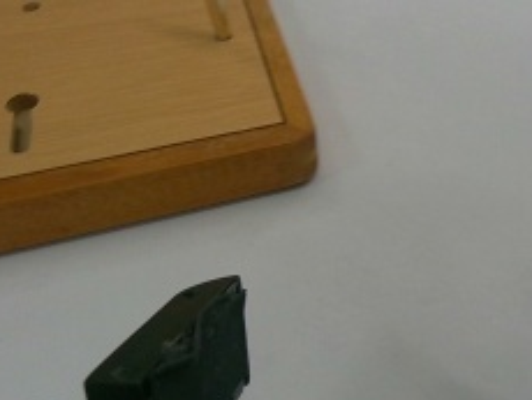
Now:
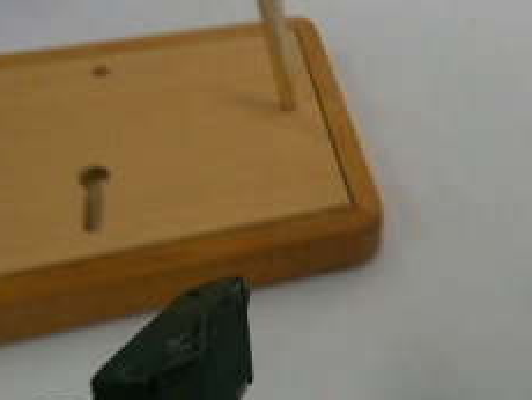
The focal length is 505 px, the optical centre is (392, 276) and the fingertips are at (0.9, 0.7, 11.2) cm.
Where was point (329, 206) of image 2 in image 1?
[262, 125]
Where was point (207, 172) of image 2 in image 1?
[138, 96]
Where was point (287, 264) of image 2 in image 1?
[221, 183]
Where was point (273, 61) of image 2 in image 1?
out of view
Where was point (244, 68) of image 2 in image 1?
[178, 3]
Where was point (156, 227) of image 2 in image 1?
[85, 147]
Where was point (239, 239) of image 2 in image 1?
[169, 155]
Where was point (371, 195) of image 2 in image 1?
[303, 113]
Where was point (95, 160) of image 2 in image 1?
[25, 88]
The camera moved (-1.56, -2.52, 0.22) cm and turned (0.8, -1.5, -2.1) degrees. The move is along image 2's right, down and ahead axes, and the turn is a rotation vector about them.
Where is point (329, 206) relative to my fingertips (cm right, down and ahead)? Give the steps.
Match in image 1: (262, 125)
Lens distortion: small
Corrected for the turn = (262, 125) rotated by (-0.8, 1.5, 2.1) degrees = (282, 129)
Parallax in y = 129 - 206 = -77 px
Pixels from centre = 129 - 276 = -147 px
Depth = (focal length * move down - pixels from centre * move ahead) / parallax = (505 * (-2.52) - (-147) * 0.22) / (-77) = (-1272.6 - (-32.34)) / (-77) = -1240.26 / (-77) = 16.1 cm
Right of the camera = (x - centre x) * depth / focal length = (329 - 392) * 16.1 / 505 = -2.0 cm
Down from the camera = (y - centre y) * depth / focal length = (206 - 276) * 16.1 / 505 = -2.2 cm
Offset = (right, down, depth) - fingertips = (-2.0, -2.2, 16.1) - (0.9, 0.7, 11.2) = (-2.9, -2.9, 4.9) cm
Would the fingertips close on that exact spot? no
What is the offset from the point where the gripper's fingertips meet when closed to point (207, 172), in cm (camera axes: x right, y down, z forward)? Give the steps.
Match in image 1: (138, 96)
Lens distortion: small
Corrected for the turn = (138, 96) rotated by (-0.8, 1.5, 2.1) degrees = (162, 97)
Parallax in y = 97 - 172 = -75 px
Pixels from centre = 97 - 276 = -179 px
Depth = (focal length * move down - pixels from centre * move ahead) / parallax = (505 * (-2.52) - (-179) * 0.22) / (-75) = (-1272.6 - (-39.38)) / (-75) = -1233.22 / (-75) = 16.4 cm
Right of the camera = (x - centre x) * depth / focal length = (207 - 392) * 16.4 / 505 = -6.0 cm
Down from the camera = (y - centre y) * depth / focal length = (172 - 276) * 16.4 / 505 = -3.4 cm
Offset = (right, down, depth) - fingertips = (-6.0, -3.4, 16.4) - (0.9, 0.7, 11.2) = (-6.9, -4.1, 5.2) cm
Would the fingertips close on that exact spot? no
